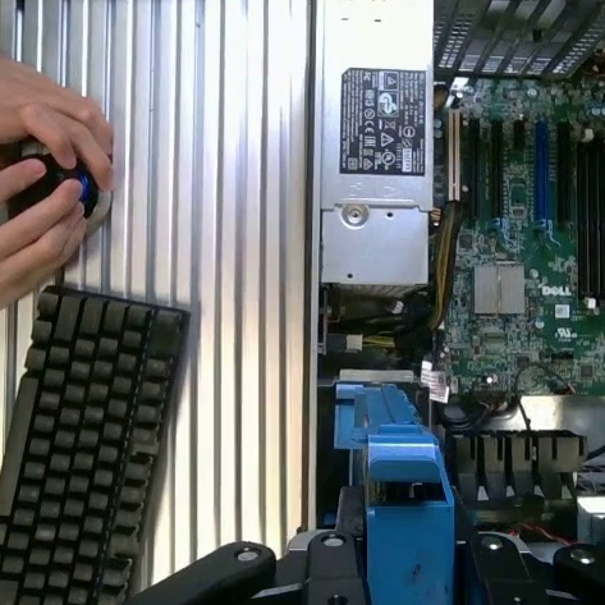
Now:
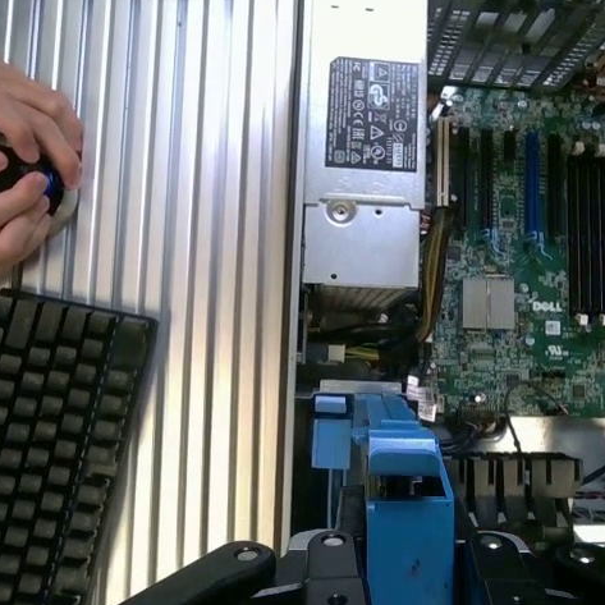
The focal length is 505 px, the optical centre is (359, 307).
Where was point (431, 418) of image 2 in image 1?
[444, 400]
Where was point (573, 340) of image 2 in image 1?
[582, 323]
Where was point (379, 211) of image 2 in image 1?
[390, 214]
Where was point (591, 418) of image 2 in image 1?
[599, 397]
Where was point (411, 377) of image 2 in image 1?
[425, 362]
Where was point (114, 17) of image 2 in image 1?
[136, 22]
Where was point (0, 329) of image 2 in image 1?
[49, 323]
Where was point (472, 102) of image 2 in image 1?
[483, 93]
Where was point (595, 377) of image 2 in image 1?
[603, 358]
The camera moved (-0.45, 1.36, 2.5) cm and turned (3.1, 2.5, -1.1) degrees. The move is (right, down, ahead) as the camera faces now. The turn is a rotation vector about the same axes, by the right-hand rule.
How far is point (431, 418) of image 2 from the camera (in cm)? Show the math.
Match in image 1: (444, 400)
Lens distortion: small
Without the rotation = (444, 400) rotated by (-3.1, -2.5, 1.1) degrees = (420, 429)
Shift in x = 420 − 431 = -11 px
Pixels from centre = 420 − 359 = 61 px
Depth = (focal length × move right − pixels from centre × move ahead) / shift = (505 × (-0.45) − 61 × 2.5) / (-11) = (-227.25 − 152.5) / (-11) = -379.75 / (-11) = 34.5 cm
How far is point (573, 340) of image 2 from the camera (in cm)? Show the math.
Match in image 1: (582, 323)
Lens distortion: small
Without the rotation = (582, 323) rotated by (-3.1, -2.5, 1.1) degrees = (556, 354)
Shift in x = 556 − 573 = -17 px
Pixels from centre = 556 − 359 = 197 px
Depth = (focal length × move right − pixels from centre × move ahead) / shift = (505 × (-0.45) − 197 × 2.5) / (-17) = (-227.25 − 492.5) / (-17) = -719.75 / (-17) = 42.3 cm
